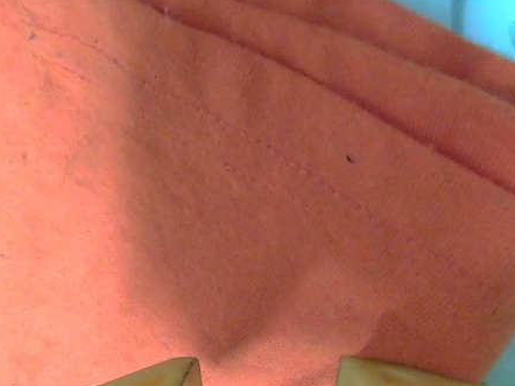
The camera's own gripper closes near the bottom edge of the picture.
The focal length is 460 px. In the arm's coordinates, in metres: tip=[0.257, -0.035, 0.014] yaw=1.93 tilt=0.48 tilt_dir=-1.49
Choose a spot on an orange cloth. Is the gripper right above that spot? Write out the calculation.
Orange cloth: at (177, 141)
Going straight down, the gripper lands at: (278, 373)
Offset right in the picture ~ -0.022 m
Offset up in the picture ~ 0.047 m
Picture right, in the arm's axes = (cos(yaw), sin(yaw)) = (cos(1.93), sin(1.93)) = (-0.352, 0.936)
Picture up, in the arm's axes = (-sin(yaw), cos(yaw)) = (-0.936, -0.352)
Move = offset right * picture right + offset up * picture up = -0.022 * (-0.352, 0.936) + 0.047 * (-0.936, -0.352) = (-0.036, -0.037) m
Goal = tip + move = (0.257, -0.035) + (-0.036, -0.037) = (0.221, -0.072) m
Length of the move = sqrt((-0.036)**2 + (-0.037)**2) = 0.052 m
Lined up (within 0.02 m)? 0.052 >= 0.02, so no
